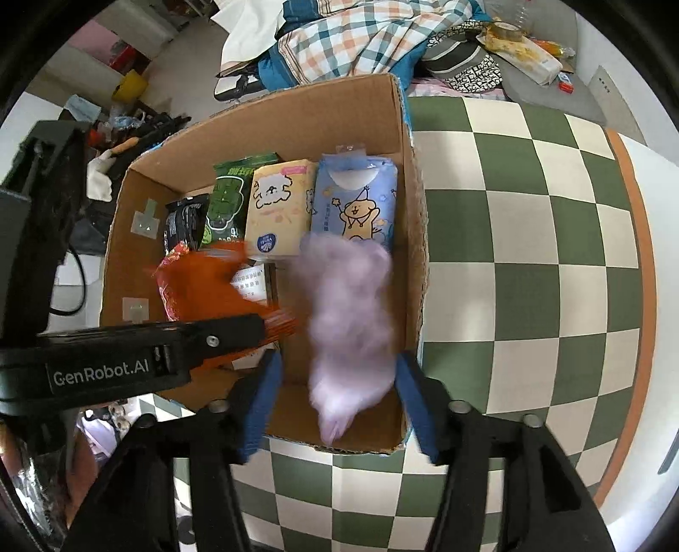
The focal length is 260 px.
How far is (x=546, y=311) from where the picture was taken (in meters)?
0.198

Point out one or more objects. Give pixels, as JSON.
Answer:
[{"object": "blurred orange packet", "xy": [199, 285]}, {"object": "cardboard box", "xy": [407, 179]}, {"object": "blurred lilac cloth", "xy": [347, 314]}]

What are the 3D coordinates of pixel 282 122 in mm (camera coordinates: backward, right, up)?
(-199, -50, 151)

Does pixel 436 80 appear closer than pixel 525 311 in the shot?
No

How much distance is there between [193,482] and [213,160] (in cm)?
30.5

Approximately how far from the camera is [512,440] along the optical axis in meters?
0.059

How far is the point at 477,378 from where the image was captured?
0.215 metres

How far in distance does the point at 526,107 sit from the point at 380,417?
1.256ft

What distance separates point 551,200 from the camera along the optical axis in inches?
7.86

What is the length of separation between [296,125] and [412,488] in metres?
0.390

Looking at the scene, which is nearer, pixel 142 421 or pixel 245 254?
pixel 142 421

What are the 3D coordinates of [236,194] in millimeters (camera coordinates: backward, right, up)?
(-238, -102, 95)

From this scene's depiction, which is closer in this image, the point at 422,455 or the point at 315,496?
the point at 422,455

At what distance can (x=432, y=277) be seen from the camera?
234mm

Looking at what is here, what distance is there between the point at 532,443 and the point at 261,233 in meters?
0.233

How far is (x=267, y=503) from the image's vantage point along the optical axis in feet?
0.871

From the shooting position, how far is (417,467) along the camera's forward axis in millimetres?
221

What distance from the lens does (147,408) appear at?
33.8 cm
